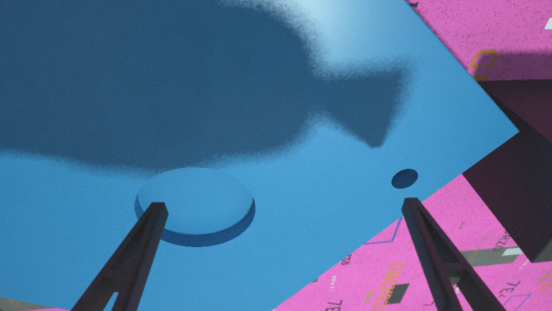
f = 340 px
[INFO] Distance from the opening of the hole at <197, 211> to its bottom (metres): 0.007
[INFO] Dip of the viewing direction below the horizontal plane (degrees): 51
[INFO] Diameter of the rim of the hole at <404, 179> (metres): 0.012
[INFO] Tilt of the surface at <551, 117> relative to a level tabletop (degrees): 90
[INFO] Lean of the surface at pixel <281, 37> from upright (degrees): 90
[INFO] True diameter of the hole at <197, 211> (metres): 0.051
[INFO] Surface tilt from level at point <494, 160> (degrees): 90
